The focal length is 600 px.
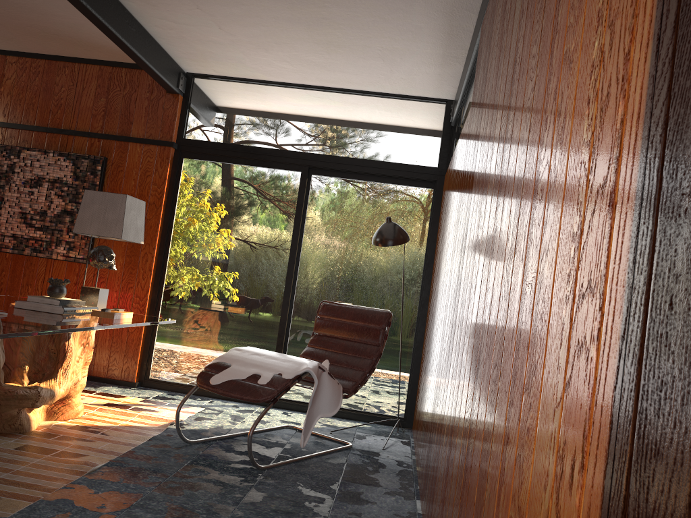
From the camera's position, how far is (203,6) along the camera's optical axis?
3674 mm

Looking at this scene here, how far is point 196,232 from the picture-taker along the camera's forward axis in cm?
483

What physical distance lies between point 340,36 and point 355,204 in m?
1.37

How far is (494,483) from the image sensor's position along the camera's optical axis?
117 cm

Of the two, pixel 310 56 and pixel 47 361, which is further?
pixel 310 56

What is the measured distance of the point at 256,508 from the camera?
252cm

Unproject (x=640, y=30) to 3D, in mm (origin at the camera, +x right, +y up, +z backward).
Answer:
(337, 261, -683)

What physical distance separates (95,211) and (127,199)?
0.68 ft

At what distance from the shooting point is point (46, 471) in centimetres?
262

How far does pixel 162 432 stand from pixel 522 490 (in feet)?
9.76

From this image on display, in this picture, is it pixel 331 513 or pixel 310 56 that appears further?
pixel 310 56

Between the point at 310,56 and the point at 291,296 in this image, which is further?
the point at 291,296

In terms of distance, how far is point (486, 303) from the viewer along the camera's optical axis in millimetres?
1588

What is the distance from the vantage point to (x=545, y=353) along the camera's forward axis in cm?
92

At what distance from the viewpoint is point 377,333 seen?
3.96 meters

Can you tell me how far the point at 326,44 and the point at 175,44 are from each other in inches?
46.2

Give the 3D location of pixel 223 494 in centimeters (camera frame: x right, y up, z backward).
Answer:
(-54, -104, -264)

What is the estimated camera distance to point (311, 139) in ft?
15.7

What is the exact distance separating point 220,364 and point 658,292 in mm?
3068

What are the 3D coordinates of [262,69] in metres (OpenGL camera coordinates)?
(-0.64, 1.46, -4.61)

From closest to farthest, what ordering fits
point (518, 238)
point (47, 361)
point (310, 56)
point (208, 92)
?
point (518, 238) < point (47, 361) < point (310, 56) < point (208, 92)

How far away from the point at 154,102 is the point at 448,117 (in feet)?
7.76

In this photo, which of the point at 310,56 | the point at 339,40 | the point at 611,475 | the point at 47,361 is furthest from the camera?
the point at 310,56
